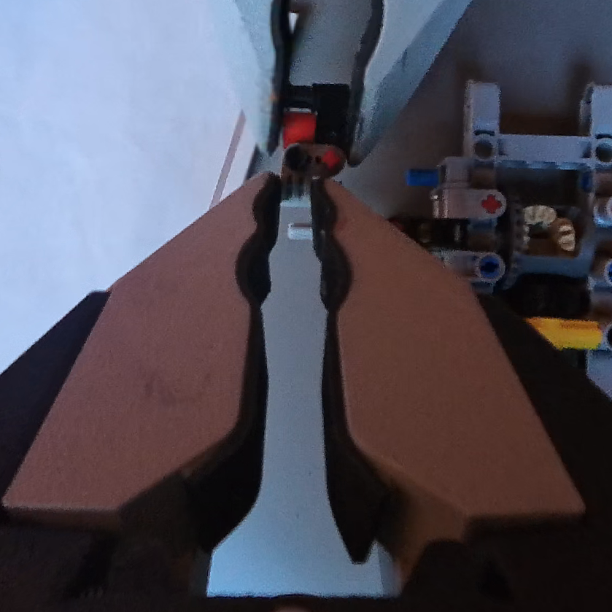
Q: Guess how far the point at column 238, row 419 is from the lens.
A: Approx. 7.7 centimetres.
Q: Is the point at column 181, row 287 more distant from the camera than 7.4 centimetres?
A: Yes.
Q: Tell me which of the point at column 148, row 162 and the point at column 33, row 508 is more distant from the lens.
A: The point at column 148, row 162.
